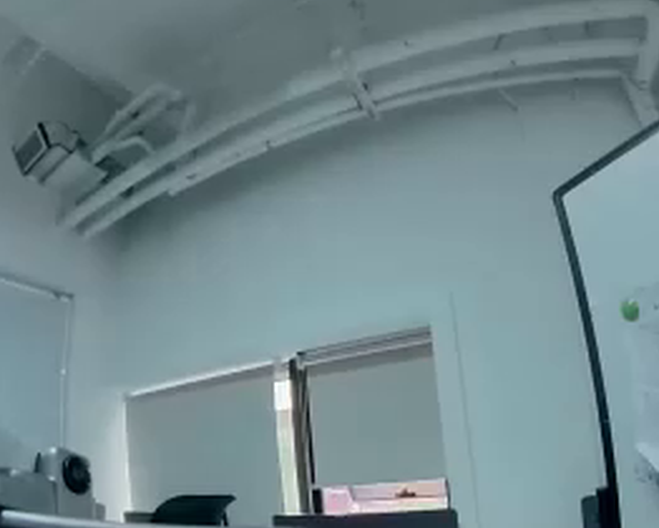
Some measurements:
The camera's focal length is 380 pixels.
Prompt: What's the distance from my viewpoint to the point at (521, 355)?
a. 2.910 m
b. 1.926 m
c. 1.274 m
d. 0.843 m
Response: c. 1.274 m

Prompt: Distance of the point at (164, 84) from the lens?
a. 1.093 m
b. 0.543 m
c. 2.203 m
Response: c. 2.203 m

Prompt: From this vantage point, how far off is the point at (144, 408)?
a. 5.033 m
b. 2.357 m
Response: b. 2.357 m

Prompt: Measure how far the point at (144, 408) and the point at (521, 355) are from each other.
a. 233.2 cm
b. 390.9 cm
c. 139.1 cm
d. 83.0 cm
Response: a. 233.2 cm

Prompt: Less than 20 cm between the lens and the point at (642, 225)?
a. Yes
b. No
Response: b. No

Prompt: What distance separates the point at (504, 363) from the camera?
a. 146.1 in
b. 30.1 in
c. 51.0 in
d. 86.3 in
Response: c. 51.0 in

